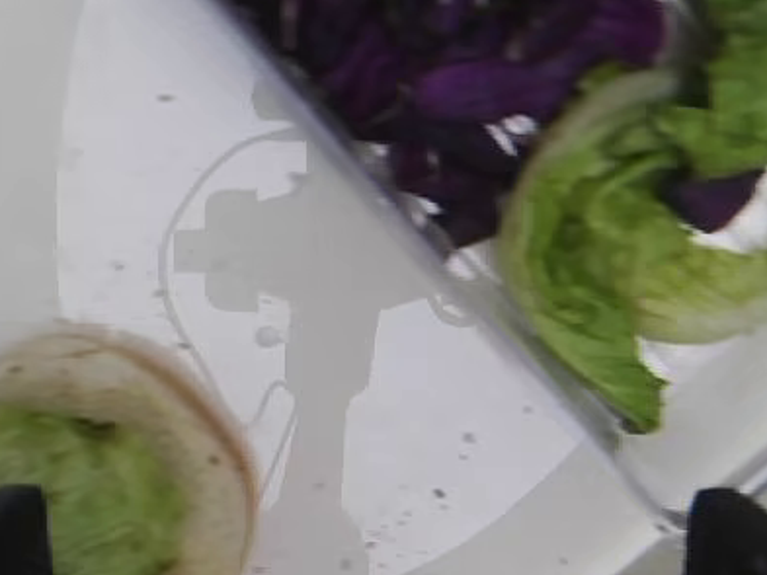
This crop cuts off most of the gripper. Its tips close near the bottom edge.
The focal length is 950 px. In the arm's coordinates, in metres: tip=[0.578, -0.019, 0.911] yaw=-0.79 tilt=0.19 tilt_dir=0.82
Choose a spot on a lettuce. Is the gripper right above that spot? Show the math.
Lettuce: at (116, 503)
Where the gripper would land: (369, 329)
Gap right in the image ≈ -0.060 m
Gap up in the image ≈ -0.036 m
Image right, in the arm's axes = (cos(yaw), sin(yaw)) = (cos(-0.79), sin(-0.79)) = (0.704, -0.710)
Image up, in the arm's axes = (-sin(yaw), cos(yaw)) = (0.710, 0.704)
Move = gap right × image right + gap up × image up = -0.060 × (0.704, -0.710) + (-0.036) × (0.710, 0.704) = (-0.068, 0.017) m
New position = tip + move = (0.578, -0.019) + (-0.068, 0.017) = (0.510, -0.002) m
Length of the move = √((-0.068)² + 0.017²) = 0.070 m
Lined up (within 0.02 m)? 0.070 ≥ 0.02, so no
